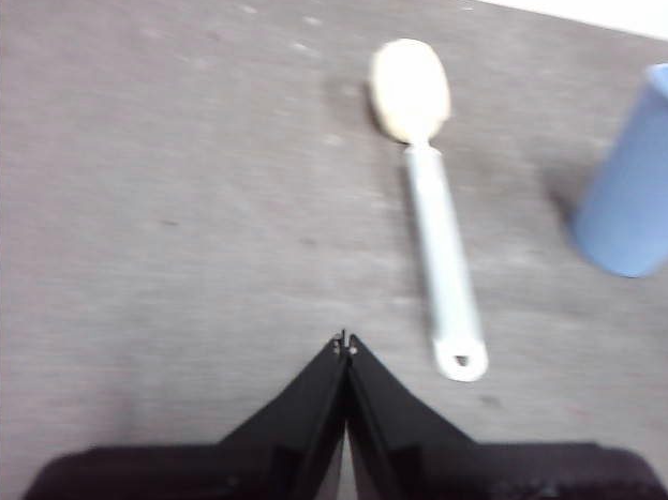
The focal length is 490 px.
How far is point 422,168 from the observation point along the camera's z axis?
1.000 feet

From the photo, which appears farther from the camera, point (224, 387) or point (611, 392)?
point (611, 392)

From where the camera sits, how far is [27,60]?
334 mm

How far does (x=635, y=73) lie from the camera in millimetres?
598

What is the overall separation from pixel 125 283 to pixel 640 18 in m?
0.819

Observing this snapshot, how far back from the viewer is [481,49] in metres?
0.543

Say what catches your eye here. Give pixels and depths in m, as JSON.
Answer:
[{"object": "blue cup", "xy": [635, 178], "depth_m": 0.265}, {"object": "cup brush", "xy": [438, 231], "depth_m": 0.270}]

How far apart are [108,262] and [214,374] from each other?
7.6cm

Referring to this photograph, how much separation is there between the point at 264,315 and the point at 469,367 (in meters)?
0.098

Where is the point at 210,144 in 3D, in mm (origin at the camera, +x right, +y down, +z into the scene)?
(-77, -67, 309)

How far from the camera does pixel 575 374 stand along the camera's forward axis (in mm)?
235

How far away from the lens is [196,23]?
43.5cm

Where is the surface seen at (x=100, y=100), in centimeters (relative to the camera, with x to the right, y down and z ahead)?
(-15.0, -9.6, 31.8)

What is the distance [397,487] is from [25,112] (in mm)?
316

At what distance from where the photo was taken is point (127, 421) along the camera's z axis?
177 millimetres

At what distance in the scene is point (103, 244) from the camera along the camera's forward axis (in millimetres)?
234

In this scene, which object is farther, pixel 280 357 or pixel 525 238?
pixel 525 238

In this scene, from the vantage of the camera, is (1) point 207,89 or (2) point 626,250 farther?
(1) point 207,89
